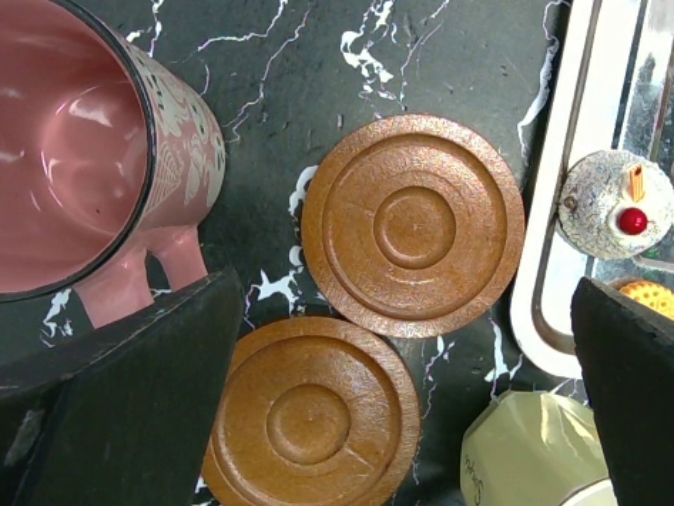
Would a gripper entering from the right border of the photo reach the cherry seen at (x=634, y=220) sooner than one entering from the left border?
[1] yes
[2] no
1
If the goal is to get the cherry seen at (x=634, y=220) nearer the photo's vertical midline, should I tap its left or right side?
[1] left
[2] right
2
